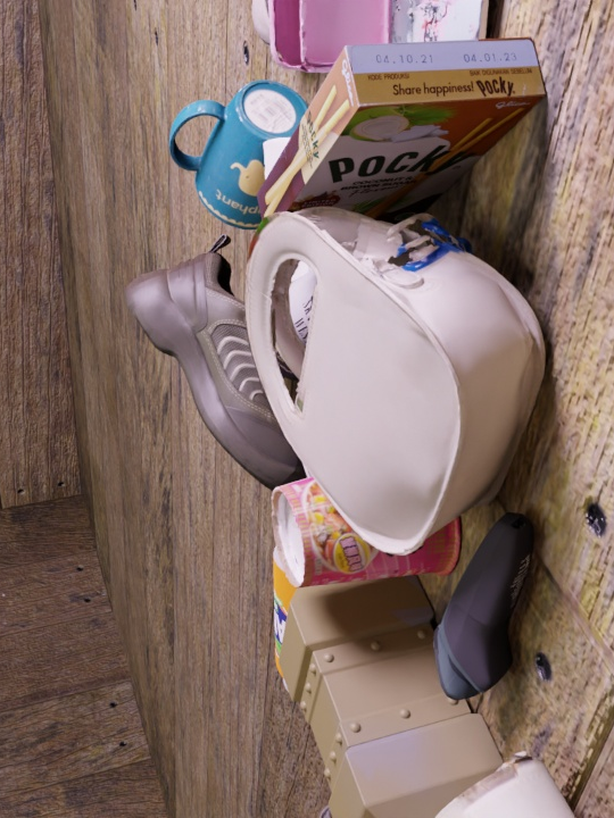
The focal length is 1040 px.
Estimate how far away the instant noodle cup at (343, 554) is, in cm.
72.3
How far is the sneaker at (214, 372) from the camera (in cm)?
93.8
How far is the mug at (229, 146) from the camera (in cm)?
85.2
